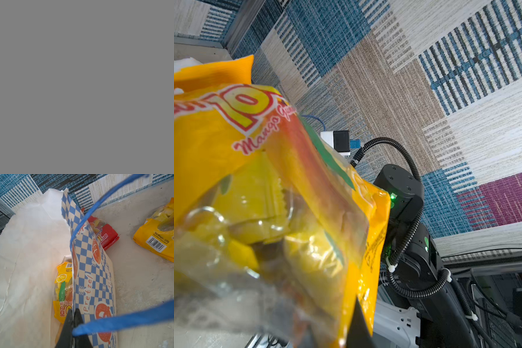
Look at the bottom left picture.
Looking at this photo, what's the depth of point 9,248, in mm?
223mm
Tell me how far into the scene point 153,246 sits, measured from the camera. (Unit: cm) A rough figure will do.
31cm
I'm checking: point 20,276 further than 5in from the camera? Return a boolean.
True
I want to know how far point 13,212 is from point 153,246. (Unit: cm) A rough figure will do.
67cm
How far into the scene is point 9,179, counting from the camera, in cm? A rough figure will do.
38cm
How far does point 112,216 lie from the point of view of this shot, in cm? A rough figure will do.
46cm
